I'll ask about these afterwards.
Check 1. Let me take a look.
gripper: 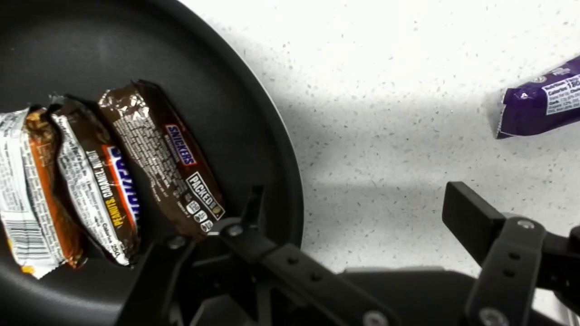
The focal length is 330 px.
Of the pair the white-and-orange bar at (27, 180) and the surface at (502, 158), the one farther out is the surface at (502, 158).
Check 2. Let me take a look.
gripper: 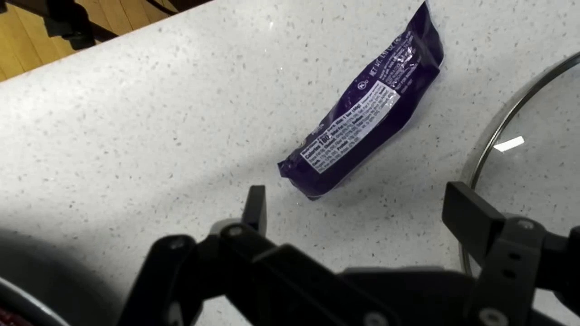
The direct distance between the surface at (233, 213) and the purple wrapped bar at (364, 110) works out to 11.8 cm.
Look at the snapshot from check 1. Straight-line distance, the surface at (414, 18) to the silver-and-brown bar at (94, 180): 24.0 cm.
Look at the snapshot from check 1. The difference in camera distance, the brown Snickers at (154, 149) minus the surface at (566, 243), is 9.7 cm.
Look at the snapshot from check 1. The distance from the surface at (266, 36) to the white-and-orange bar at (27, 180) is 17.9 cm.
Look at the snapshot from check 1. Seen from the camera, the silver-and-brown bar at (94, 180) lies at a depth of 22.5 cm.
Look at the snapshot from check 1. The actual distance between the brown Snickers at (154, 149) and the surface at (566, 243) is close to 20.5 cm.
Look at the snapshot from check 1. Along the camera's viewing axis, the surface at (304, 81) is 22.7 cm out.
